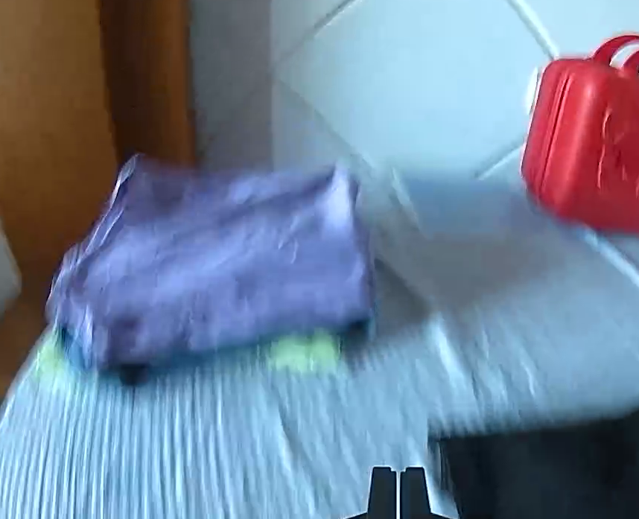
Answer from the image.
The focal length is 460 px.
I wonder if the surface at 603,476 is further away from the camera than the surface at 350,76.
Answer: No
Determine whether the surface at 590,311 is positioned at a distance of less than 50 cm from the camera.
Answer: Yes
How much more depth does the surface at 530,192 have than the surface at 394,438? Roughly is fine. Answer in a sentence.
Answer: The camera's distance to the surface at 530,192 is greater than its distance to the surface at 394,438 by 32 cm.
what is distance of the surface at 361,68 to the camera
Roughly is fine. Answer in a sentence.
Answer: Along the camera's viewing axis, the surface at 361,68 is 78 cm out.
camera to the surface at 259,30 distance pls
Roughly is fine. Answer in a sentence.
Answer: The range from the camera to the surface at 259,30 is 75 cm.
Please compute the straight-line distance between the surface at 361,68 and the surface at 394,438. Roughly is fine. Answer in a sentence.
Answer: The direct distance between the surface at 361,68 and the surface at 394,438 works out to 68 cm.
